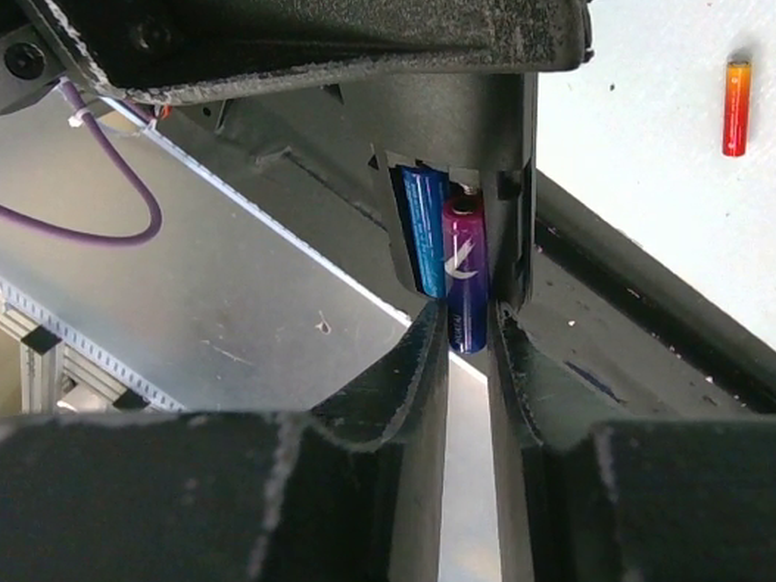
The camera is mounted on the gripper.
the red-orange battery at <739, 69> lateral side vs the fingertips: right
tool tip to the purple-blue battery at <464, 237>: 2.8 cm
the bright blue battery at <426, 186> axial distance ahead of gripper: 0.5 cm
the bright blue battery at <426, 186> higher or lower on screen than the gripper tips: higher
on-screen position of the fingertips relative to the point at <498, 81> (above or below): below
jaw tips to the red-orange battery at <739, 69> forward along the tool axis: 13.6 cm
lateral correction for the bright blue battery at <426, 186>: 0.9 cm left
